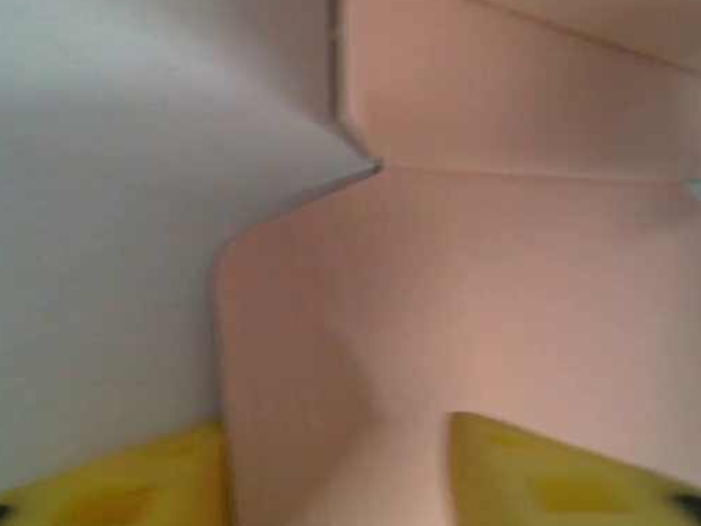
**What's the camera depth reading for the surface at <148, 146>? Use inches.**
That's 3.2 inches.

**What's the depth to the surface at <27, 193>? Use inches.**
2.8 inches from the camera.

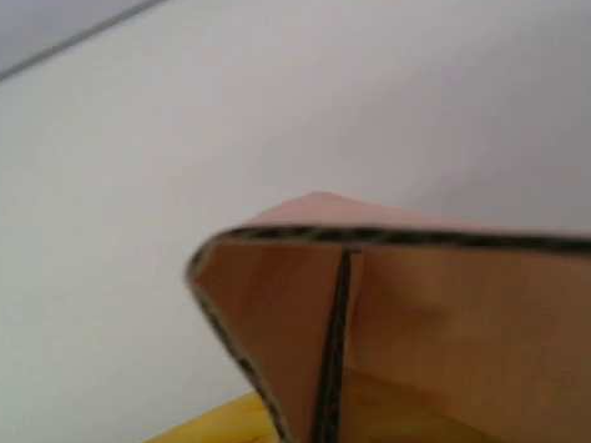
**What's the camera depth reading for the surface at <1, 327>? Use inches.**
That's 11.5 inches.

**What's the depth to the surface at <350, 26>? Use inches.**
12.7 inches from the camera.

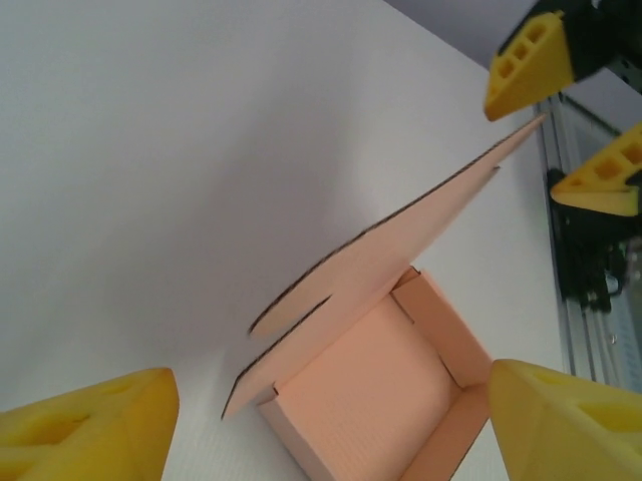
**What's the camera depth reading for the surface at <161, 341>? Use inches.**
That's 9.3 inches.

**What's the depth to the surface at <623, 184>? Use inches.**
6.6 inches from the camera.

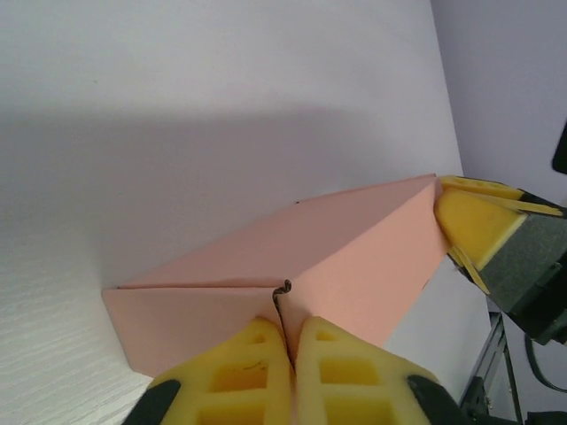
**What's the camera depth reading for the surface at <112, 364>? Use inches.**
That's 5.7 inches.

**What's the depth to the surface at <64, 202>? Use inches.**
5.5 inches from the camera.

